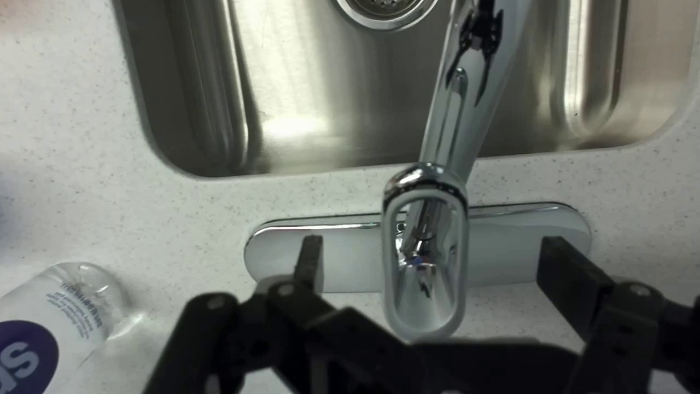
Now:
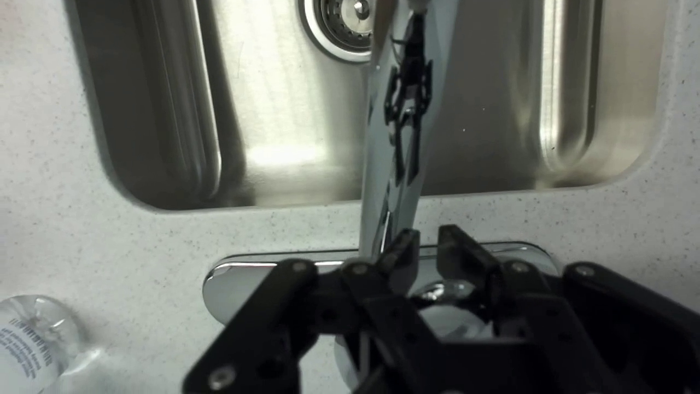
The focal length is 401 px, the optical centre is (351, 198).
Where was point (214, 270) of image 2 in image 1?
[255, 235]
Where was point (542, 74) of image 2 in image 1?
[567, 39]
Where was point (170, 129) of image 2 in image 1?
[198, 100]
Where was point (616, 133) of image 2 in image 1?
[644, 96]
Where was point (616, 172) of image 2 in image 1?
[647, 132]
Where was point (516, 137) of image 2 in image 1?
[539, 103]
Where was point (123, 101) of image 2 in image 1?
[158, 70]
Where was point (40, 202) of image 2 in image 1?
[82, 170]
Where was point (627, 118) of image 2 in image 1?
[657, 80]
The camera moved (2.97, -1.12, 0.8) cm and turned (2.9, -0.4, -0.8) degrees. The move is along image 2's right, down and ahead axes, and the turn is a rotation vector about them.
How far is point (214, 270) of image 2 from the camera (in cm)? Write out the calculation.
In image 1: (255, 235)
Lens distortion: small
With the camera's turn undone = (255, 235) rotated by (-2.9, 0.4, 0.8) degrees = (257, 254)
Parallax in x = 257 - 214 = 43 px
Pixels from centre = 257 - 351 = -94 px
Depth = (focal length · move right - pixels from centre · move ahead) / parallax = (401 · 2.97 - (-94) · 0.8) / 43 = (1190.97 - (-75.2)) / 43 = 1266.17 / 43 = 29.4 cm
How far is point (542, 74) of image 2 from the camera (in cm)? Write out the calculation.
In image 1: (567, 39)
Lens distortion: small
With the camera's turn undone = (567, 39) rotated by (-2.9, 0.4, 0.8) degrees = (569, 64)
Parallax in x = 569 - 542 = 27 px
Pixels from centre = 569 - 351 = 218 px
Depth = (focal length · move right - pixels from centre · move ahead) / parallax = (401 · 2.97 - 218 · 0.8) / 27 = (1190.97 - 174.4) / 27 = 1016.57 / 27 = 37.7 cm
